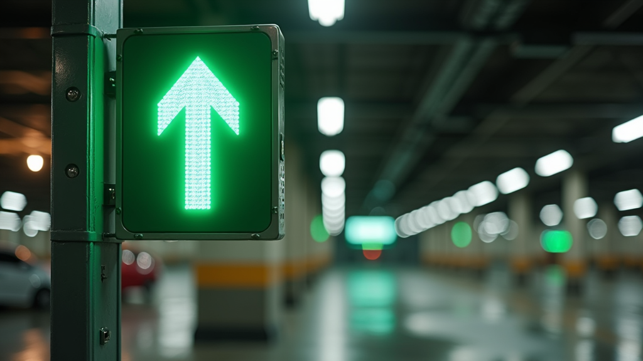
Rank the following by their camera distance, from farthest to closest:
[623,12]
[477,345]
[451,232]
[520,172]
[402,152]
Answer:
[451,232]
[520,172]
[402,152]
[477,345]
[623,12]

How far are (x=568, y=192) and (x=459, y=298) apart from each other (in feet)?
22.7

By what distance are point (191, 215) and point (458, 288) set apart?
25.3 metres

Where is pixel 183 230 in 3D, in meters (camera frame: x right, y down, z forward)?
(-0.54, 0.19, 2.41)

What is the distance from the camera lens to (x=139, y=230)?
2.45 m

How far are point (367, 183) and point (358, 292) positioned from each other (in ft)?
36.8

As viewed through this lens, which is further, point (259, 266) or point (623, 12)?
point (259, 266)

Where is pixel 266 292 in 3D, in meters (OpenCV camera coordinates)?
(-0.95, 1.95, 10.70)

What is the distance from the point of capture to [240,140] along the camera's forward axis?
240 centimetres

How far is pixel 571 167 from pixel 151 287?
1566cm

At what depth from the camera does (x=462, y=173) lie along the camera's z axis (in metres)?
28.9

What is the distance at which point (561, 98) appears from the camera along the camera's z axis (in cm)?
1438

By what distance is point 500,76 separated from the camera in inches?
519

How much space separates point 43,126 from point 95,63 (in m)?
15.3

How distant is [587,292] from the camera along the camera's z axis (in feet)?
80.0

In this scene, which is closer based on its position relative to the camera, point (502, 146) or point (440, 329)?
point (440, 329)

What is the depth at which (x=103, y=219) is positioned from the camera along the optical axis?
2537 mm

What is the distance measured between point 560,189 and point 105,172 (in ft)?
109

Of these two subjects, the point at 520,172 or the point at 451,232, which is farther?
the point at 451,232

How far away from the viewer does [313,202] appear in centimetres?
3116

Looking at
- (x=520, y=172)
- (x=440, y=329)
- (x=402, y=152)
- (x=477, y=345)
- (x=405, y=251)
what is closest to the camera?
(x=477, y=345)

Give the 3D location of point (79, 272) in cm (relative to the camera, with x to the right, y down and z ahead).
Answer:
(-94, 36, 240)

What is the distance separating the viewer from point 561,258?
58.1 metres
